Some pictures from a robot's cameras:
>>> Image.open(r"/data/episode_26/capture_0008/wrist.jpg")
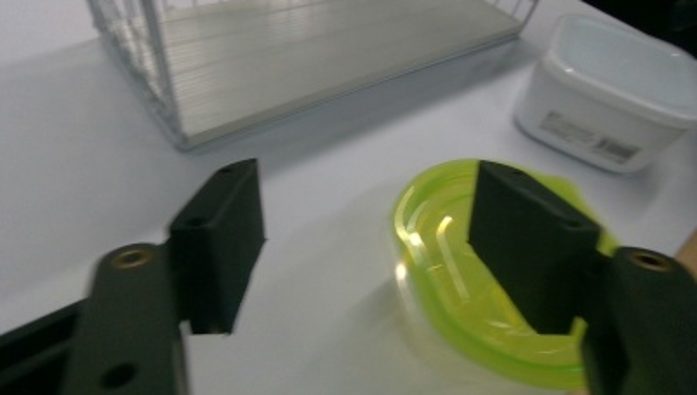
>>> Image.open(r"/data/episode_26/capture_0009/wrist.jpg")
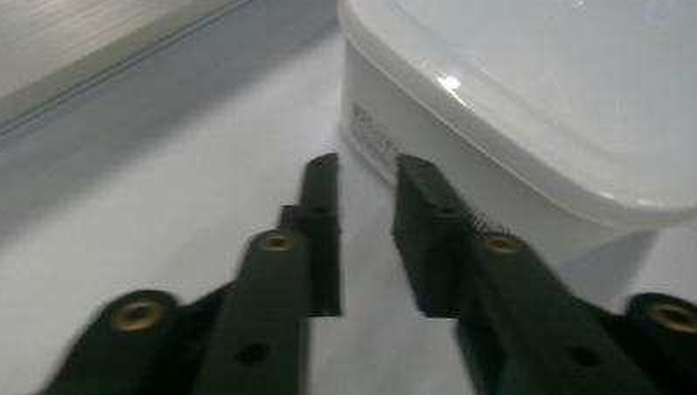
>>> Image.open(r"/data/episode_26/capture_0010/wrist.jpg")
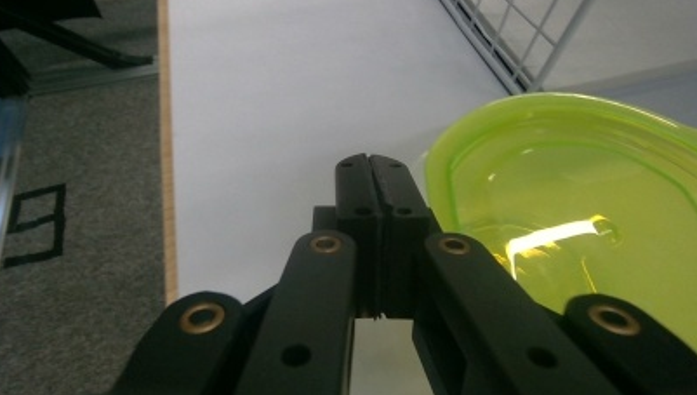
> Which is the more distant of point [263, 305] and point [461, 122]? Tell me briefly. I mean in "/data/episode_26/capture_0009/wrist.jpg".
point [461, 122]
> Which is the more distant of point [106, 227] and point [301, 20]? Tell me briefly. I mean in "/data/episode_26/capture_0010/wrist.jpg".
Point [106, 227] is the farther one.
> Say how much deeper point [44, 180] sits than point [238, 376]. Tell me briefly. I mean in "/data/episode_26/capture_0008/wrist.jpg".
Around 1.8 in, I think.
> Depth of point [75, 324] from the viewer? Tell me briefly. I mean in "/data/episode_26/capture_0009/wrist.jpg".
About 4.7 in.
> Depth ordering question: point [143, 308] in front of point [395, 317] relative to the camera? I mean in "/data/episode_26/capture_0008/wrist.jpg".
yep
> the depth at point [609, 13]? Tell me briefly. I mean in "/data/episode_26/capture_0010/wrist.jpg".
Roughly 9.2 in from the viewpoint.
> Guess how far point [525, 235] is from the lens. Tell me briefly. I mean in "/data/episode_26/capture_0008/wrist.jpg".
Close to 3.5 in.
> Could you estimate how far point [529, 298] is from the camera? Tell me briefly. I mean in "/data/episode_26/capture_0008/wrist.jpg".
Estimated at 3.4 in.
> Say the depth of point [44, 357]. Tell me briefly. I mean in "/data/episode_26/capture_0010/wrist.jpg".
Around 28.9 in.
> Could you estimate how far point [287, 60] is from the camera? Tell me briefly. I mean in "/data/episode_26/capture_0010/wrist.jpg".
Somewhere near 8.6 in.
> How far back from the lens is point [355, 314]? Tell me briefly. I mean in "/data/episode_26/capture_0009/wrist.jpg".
Looks like 5.1 in.
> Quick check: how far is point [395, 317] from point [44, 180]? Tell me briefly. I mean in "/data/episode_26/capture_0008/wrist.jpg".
Best guess: 8.3 in.
